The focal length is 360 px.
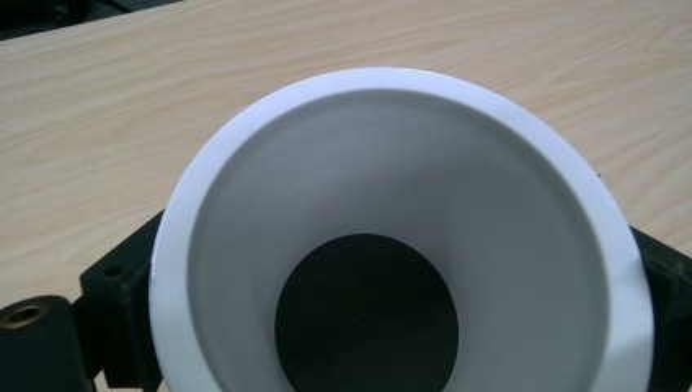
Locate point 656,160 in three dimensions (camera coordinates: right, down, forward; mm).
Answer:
(166, -19, 187)

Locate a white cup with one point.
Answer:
[392,237]

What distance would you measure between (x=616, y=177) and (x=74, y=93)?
31.0 cm

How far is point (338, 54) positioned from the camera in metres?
0.229

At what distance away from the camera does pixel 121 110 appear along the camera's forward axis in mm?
205

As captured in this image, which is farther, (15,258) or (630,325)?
(15,258)

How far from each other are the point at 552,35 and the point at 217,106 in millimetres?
224

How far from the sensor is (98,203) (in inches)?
6.89

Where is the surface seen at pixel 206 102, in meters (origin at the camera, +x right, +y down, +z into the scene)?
(-0.083, -0.056, 0.209)

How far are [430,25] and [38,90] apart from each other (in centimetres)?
25.2

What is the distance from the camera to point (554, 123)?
200mm

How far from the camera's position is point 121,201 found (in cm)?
17.5

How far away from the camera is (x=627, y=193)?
17.8 centimetres

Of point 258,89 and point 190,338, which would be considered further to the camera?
point 258,89

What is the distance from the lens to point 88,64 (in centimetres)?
22.5

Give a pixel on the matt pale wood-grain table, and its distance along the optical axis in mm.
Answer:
(123, 123), 201 mm

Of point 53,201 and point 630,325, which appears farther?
point 53,201

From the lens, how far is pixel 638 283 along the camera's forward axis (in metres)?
0.064

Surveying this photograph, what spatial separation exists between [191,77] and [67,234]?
0.112 meters
